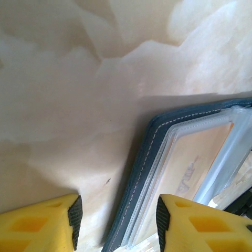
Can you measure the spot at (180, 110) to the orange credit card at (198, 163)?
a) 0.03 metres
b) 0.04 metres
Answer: b
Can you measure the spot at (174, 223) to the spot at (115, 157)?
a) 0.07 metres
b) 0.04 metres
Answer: b
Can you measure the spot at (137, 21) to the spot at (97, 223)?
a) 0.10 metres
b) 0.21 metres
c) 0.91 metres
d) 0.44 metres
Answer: a
